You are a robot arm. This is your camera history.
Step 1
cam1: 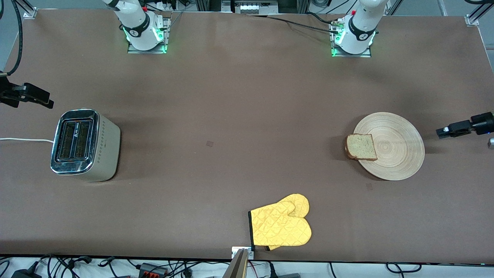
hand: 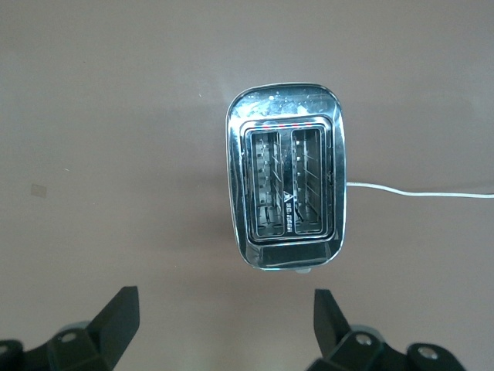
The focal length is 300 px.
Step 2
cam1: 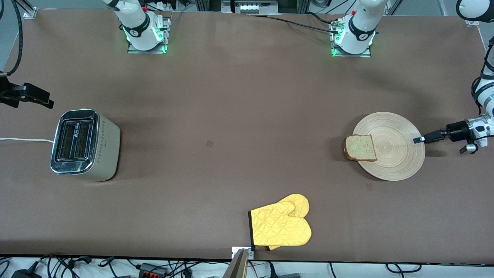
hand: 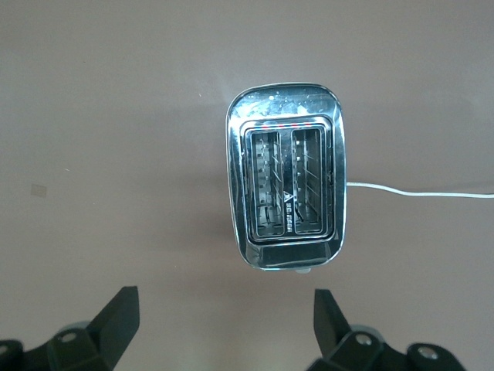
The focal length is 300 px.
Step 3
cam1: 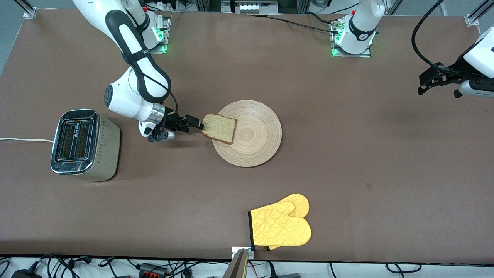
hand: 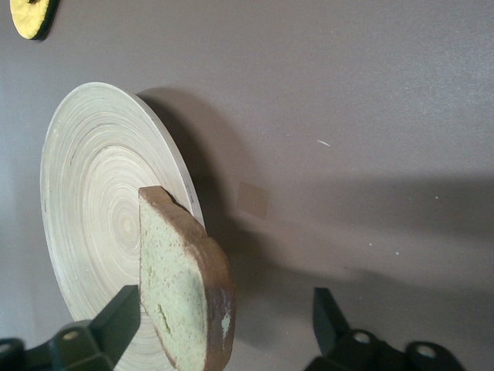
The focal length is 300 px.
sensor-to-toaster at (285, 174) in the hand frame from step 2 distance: 40 centimetres
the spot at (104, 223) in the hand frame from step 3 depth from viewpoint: 35 centimetres
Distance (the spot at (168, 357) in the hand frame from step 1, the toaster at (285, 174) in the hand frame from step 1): 52 centimetres
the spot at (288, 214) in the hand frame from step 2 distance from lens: 40 centimetres
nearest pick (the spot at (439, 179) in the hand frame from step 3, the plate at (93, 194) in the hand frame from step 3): the spot at (439, 179) in the hand frame from step 3
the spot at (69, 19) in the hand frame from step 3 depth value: 37 centimetres
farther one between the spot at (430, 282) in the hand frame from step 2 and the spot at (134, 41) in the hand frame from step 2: the spot at (430, 282) in the hand frame from step 2
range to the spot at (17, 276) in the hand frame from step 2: 61 centimetres
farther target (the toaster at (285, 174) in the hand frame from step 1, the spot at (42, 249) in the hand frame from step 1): the spot at (42, 249) in the hand frame from step 1
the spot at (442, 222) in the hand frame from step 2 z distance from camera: 59 centimetres
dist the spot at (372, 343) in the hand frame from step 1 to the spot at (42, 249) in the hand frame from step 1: 69 centimetres
